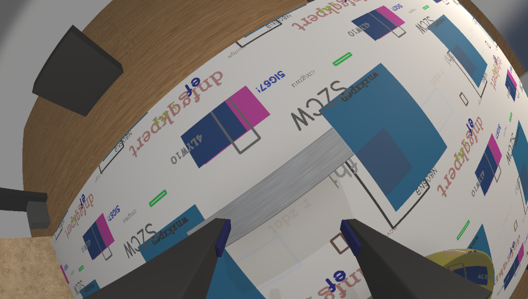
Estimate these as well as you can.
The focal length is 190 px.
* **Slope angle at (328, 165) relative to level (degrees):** 0 degrees
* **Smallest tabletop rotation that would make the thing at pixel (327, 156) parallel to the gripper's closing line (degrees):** 37 degrees
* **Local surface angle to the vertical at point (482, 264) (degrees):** 9 degrees
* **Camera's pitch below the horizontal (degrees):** 76 degrees
